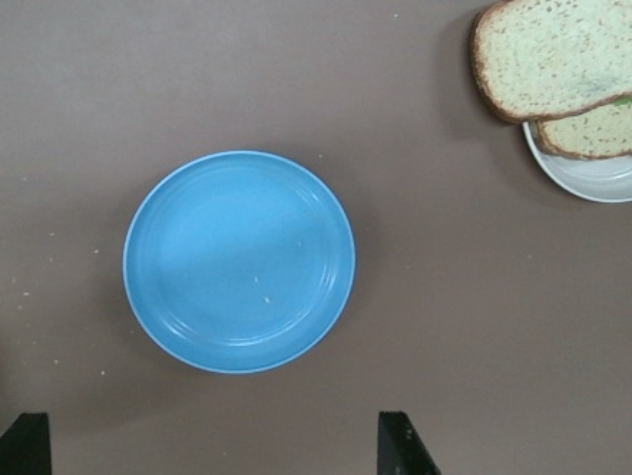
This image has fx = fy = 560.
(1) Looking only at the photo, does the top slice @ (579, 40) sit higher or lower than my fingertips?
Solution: Higher.
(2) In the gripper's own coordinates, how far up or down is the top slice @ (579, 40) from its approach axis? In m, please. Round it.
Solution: Up by 0.17 meters.
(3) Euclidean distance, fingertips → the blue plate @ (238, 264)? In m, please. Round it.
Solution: 0.33 meters.
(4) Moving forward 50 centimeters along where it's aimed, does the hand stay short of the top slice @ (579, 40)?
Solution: No.
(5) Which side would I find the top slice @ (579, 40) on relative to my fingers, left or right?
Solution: Right.
